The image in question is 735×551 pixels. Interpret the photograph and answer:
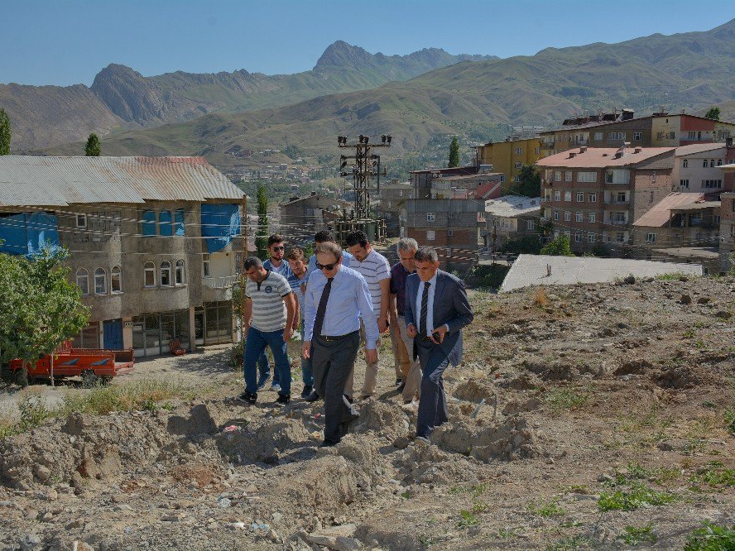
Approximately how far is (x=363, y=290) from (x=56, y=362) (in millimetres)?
22662

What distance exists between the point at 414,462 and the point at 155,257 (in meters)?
34.9

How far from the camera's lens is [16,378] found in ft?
93.7

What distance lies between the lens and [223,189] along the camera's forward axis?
139ft

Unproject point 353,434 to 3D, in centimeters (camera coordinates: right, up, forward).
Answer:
(-14, -158, 830)

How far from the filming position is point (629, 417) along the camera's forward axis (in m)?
8.50

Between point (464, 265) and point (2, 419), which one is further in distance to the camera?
point (464, 265)

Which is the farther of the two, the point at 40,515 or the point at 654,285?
the point at 654,285

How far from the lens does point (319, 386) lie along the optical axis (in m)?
8.39

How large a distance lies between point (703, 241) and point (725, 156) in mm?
12668

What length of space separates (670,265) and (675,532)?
105 ft

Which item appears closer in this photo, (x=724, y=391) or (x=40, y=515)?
(x=40, y=515)

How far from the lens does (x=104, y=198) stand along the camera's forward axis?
121ft

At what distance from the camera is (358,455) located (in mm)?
7418

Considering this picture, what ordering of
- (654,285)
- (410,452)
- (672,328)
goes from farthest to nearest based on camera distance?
1. (654,285)
2. (672,328)
3. (410,452)

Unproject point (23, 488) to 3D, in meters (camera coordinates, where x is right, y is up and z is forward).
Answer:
(-2.91, -1.81, 7.07)

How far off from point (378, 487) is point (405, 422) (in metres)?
1.59

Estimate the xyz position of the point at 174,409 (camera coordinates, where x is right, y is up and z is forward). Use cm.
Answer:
(-205, -142, 884)

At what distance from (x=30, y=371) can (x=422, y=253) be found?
23.6 metres

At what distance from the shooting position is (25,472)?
23.6 feet

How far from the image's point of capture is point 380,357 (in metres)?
13.6

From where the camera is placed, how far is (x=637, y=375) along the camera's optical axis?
1056 cm

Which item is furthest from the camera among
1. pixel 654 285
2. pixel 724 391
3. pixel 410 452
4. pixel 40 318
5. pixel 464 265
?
pixel 464 265
